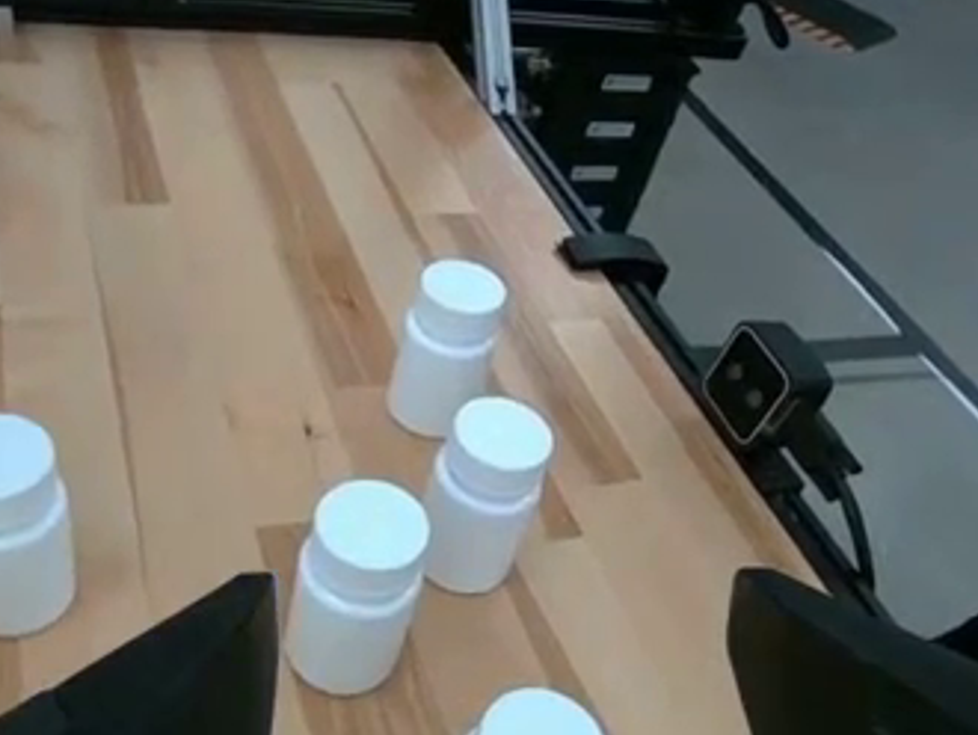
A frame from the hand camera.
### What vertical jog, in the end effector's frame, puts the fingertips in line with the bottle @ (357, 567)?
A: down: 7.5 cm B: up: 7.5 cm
A

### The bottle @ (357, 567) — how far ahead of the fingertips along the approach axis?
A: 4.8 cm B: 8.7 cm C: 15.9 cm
C

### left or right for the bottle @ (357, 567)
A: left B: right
A

